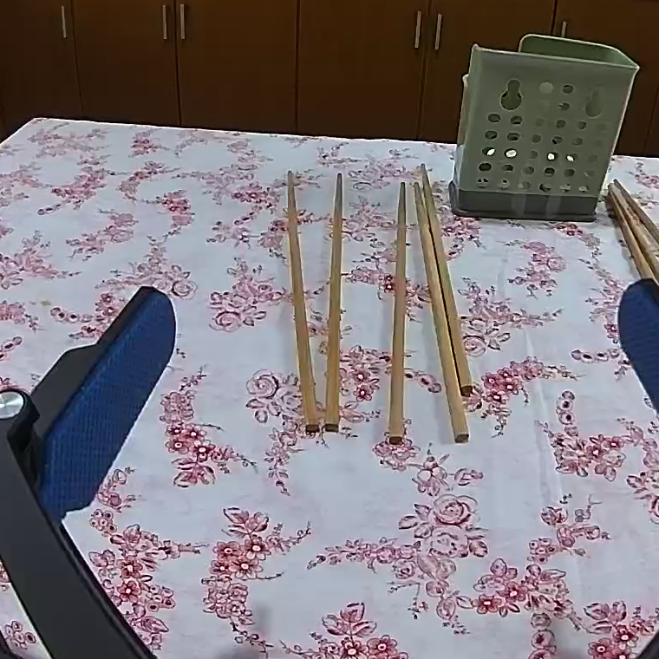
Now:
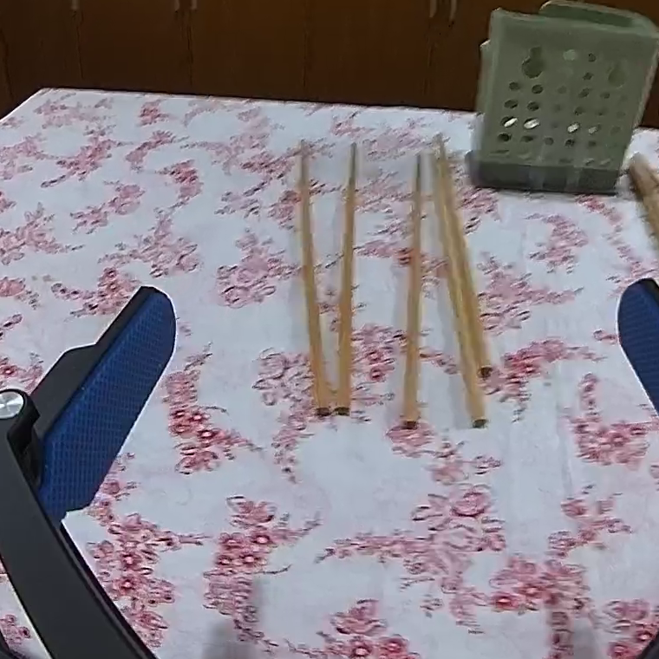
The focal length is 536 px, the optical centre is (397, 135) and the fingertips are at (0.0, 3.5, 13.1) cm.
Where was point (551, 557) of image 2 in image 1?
[533, 563]
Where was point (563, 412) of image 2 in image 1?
[542, 427]
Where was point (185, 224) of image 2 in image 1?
[178, 251]
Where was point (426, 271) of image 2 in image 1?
[410, 296]
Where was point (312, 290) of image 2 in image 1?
[301, 314]
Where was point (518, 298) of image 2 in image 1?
[499, 321]
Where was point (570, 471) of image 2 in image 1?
[548, 482]
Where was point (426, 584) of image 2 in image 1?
[413, 588]
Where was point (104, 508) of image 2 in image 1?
[105, 519]
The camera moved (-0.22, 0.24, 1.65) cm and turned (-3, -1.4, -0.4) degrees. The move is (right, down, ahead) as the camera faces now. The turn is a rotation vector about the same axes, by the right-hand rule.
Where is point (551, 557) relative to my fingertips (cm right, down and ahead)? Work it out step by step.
Same point in image 1: (533, 563)
Lens distortion: too large to triangulate
Estimated depth ≈ 16.3 cm
Right of the camera ≈ 6.4 cm
Down from the camera ≈ 17.5 cm
From the fingertips = (right, down, depth) - fingertips = (6.4, 17.5, 16.3) - (0.0, 3.5, 13.1) = (6.4, 14.0, 3.2) cm
Between the fingers? no
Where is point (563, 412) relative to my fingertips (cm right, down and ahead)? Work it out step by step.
Same point in image 1: (542, 427)
Lens distortion: too large to triangulate
Estimated depth ≈ 23.5 cm
Right of the camera ≈ 8.4 cm
Down from the camera ≈ 14.0 cm
From the fingertips = (right, down, depth) - fingertips = (8.4, 14.0, 23.5) - (0.0, 3.5, 13.1) = (8.4, 10.5, 10.4) cm
Between the fingers? no
